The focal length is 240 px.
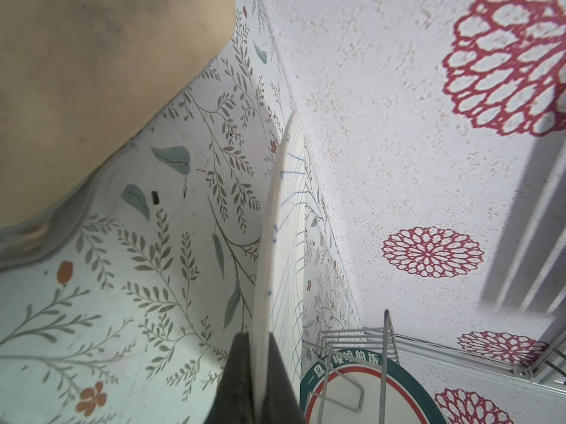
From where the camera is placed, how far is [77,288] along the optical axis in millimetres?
104

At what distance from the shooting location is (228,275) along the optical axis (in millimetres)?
202

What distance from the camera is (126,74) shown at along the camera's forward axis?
85 millimetres

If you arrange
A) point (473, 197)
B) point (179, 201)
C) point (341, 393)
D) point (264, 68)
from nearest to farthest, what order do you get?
point (179, 201), point (264, 68), point (341, 393), point (473, 197)

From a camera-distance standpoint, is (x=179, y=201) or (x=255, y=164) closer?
(x=179, y=201)

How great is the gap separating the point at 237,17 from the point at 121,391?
0.287 meters

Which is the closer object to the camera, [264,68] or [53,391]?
[53,391]

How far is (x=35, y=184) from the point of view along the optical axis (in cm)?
6.4

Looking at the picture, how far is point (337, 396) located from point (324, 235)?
225 millimetres

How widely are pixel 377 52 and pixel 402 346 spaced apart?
866 millimetres

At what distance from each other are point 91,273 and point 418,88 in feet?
1.260

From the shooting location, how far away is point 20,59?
58 mm

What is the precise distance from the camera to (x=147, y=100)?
0.316 ft

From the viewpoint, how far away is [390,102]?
0.344m

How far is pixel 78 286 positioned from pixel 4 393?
0.043m

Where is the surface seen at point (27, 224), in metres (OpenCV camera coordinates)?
(-0.084, 0.004, 0.068)

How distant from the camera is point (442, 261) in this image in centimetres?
54.6

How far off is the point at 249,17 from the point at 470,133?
1.024ft

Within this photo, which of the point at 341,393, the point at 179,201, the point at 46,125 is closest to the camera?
the point at 46,125

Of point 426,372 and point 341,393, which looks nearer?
point 341,393

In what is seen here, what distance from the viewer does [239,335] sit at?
3.07 inches

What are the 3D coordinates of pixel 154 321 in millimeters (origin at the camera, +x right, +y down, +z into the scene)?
(-80, 64, 139)

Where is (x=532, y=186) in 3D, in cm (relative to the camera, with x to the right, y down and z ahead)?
(34.2, -3.4, 37.8)
